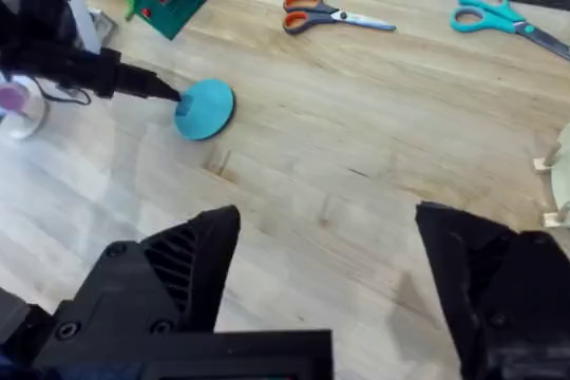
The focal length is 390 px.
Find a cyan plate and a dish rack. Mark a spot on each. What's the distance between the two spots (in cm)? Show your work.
Cyan plate: at (204, 109), depth ≈ 66.5 cm
Dish rack: at (554, 190), depth ≈ 45.2 cm
Difference in the image plane ≈ 49.6 cm
Depth difference = 66.5 - 45.2 = 21.3 cm
Straight-line distance = sqrt(difference in the image plane^2 + depth difference^2) = sqrt(49.6^2 + 21.3^2) = 54.0 cm
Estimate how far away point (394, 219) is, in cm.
50.7
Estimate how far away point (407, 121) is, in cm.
54.4
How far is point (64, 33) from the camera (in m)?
0.56
